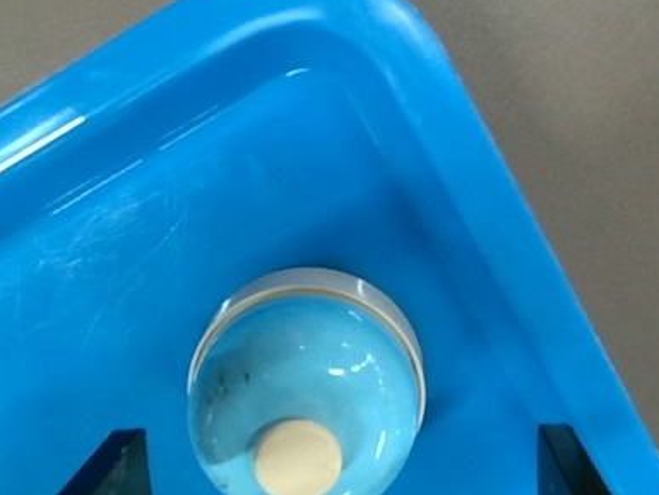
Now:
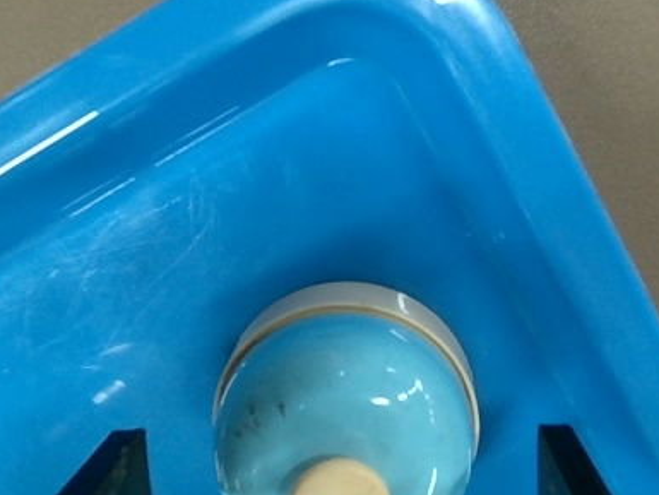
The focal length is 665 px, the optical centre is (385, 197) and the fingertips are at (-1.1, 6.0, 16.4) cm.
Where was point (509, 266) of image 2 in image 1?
[450, 253]
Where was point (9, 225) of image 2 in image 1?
out of view
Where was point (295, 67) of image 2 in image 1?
[257, 77]
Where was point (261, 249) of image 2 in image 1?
[230, 239]
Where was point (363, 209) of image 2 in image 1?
[321, 203]
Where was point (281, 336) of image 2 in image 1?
[249, 316]
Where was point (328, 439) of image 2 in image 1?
[288, 404]
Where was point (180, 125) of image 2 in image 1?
[155, 129]
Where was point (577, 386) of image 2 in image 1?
[511, 358]
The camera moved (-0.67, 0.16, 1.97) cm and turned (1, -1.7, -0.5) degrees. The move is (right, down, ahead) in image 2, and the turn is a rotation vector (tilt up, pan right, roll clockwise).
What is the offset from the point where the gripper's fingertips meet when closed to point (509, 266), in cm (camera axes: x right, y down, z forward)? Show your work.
In image 1: (450, 253)
Lens distortion: small
Without the rotation = (450, 253) rotated by (-1, 1.7, 0.5) degrees = (470, 266)
Disparity in x = 470 − 509 = -39 px
Pixels from centre = 470 − 385 = 85 px
Depth = (focal length × move right − pixels from centre × move ahead) / disparity = (665 × (-0.67) − 85 × 1.97) / (-39) = (-445.55 − 167.45) / (-39) = -613 / (-39) = 15.7 cm
Right of the camera = (x − centre x) × depth / focal length = (509 − 385) × 15.7 / 665 = 2.9 cm
Down from the camera = (y − centre y) × depth / focal length = (266 − 197) × 15.7 / 665 = 1.6 cm
Offset = (right, down, depth) − fingertips = (2.9, 1.6, 15.7) − (-1.1, 6.0, 16.4) = (4.0, -4.4, -0.7) cm
Between the fingers? no
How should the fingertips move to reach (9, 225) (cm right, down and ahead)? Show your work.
In image 1: out of view, so can't triangulate
Depth ≈ 14.9 cm
Right of the camera = (x − centre x) × depth / focal length = (9 − 385) × 14.9 / 665 = -8.4 cm
Down from the camera = (y − centre y) × depth / focal length = (225 − 197) × 14.9 / 665 = 0.6 cm
Offset = (right, down, depth) − fingertips = (-8.4, 0.6, 14.9) − (-1.1, 6.0, 16.4) = (-7.3, -5.4, -1.5) cm
Between the fingers? no
